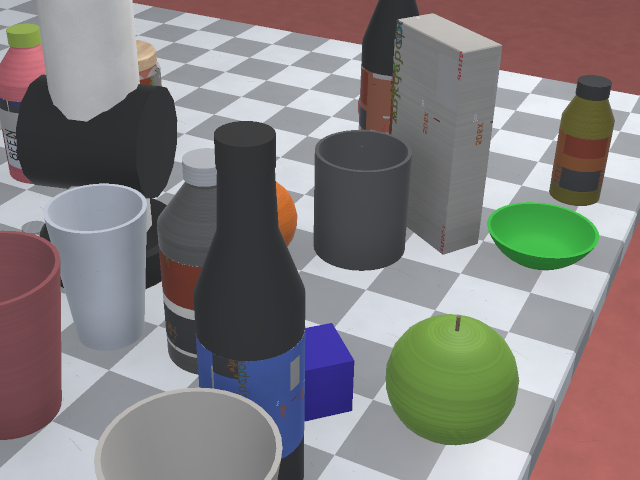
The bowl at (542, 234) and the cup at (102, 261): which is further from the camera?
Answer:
the bowl
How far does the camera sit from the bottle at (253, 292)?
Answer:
0.462 metres
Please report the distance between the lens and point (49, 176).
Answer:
0.692 metres
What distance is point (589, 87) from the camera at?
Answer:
0.814 metres
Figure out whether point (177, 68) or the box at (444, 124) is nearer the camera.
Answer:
the box at (444, 124)
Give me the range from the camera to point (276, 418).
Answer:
0.503 metres
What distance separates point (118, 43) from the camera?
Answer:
0.651 metres
